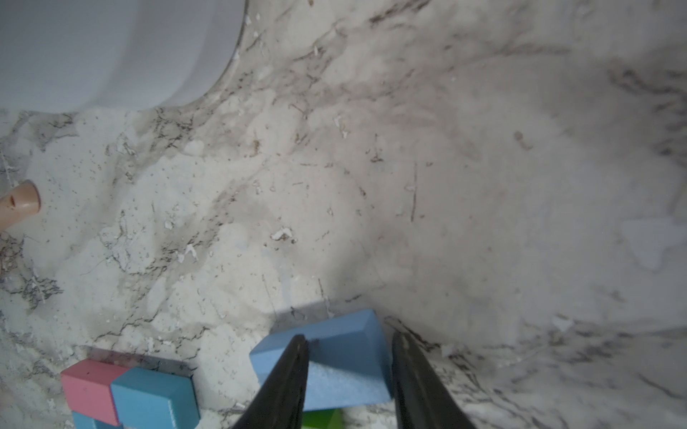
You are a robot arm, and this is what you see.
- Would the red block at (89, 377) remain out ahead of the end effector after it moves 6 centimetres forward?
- no
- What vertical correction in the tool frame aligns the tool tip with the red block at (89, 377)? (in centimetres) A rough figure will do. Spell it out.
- eight centimetres down
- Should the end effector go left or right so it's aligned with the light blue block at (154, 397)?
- left
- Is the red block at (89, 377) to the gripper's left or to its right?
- left
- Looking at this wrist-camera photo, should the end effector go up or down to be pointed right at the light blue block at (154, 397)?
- down
